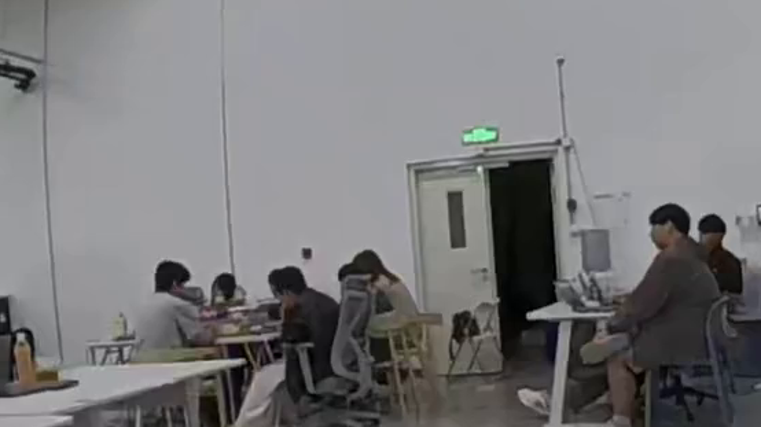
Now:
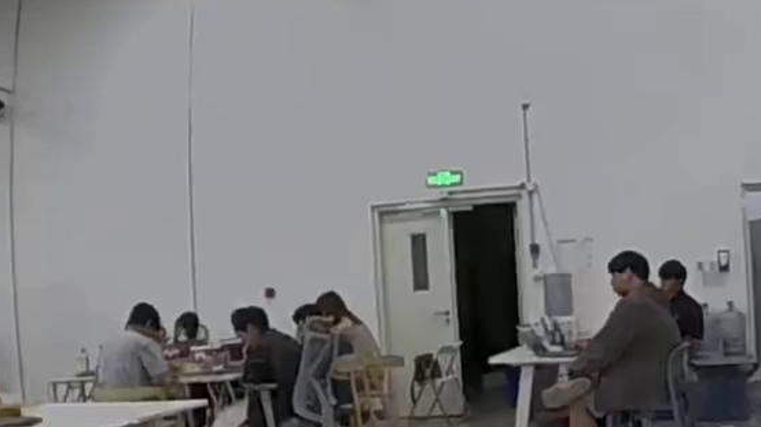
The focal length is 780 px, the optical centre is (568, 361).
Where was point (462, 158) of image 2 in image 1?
[496, 117]
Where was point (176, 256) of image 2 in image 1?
[212, 218]
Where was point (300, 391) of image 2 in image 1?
[337, 350]
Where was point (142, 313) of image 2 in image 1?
[168, 273]
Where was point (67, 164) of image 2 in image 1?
[101, 130]
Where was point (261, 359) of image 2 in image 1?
[298, 318]
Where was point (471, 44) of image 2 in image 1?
[504, 0]
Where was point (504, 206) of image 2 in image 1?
[541, 163]
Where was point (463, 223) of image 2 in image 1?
[499, 180]
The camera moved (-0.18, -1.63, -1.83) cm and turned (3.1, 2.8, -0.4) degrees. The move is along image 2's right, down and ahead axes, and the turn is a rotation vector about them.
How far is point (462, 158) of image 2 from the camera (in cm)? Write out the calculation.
Match in image 1: (496, 117)
Lens distortion: too large to triangulate
Depth by eye ≈ 713.4 cm
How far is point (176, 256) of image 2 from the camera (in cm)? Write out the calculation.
Match in image 1: (212, 218)
Lens distortion: too large to triangulate
Depth by eye ≈ 728.7 cm
